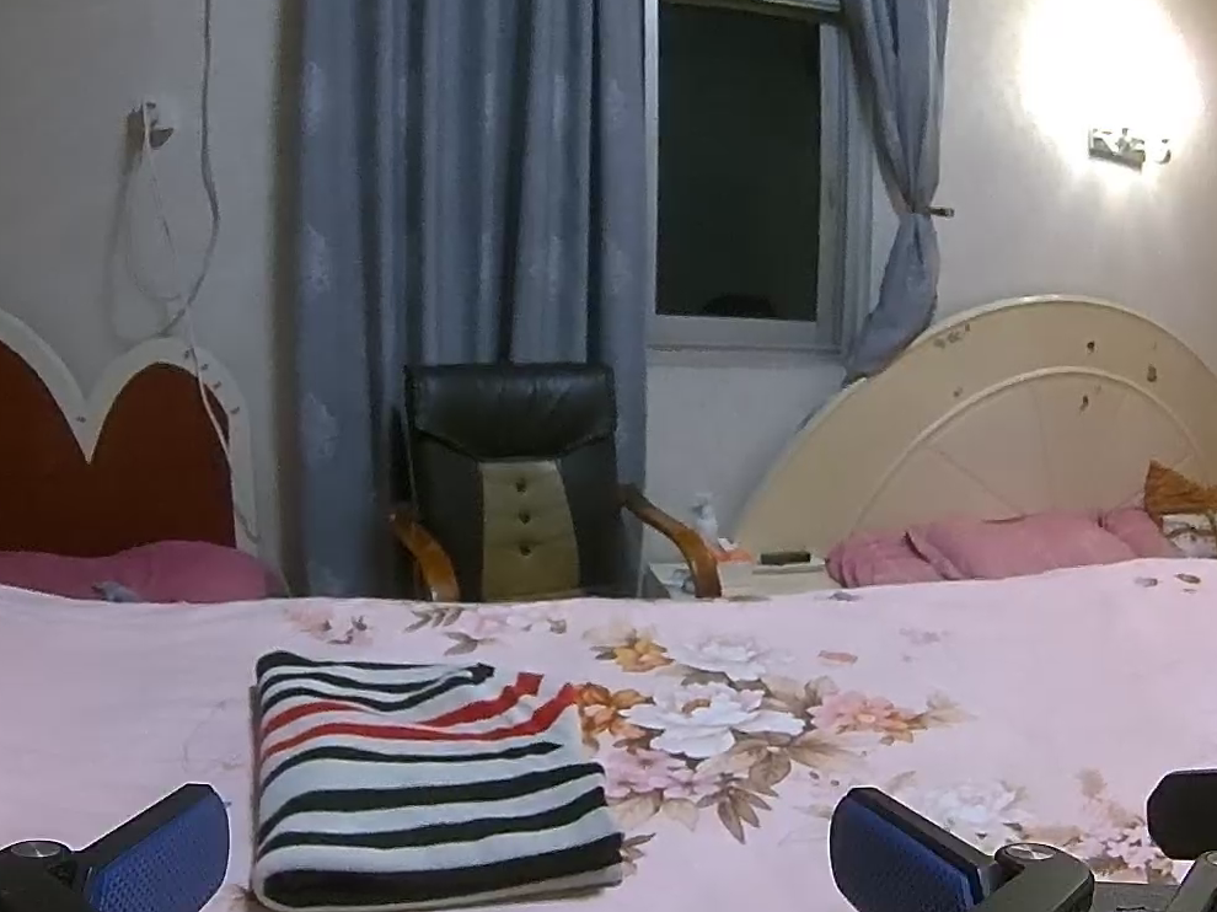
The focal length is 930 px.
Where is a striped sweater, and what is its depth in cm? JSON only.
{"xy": [406, 786], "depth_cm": 56.0}
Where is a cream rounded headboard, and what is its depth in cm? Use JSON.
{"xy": [1013, 408], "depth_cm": 216.5}
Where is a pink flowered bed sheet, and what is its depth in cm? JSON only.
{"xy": [1020, 708], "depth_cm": 74.7}
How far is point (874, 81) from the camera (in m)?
1.869
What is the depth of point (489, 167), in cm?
184.0
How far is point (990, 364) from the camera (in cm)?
212.3
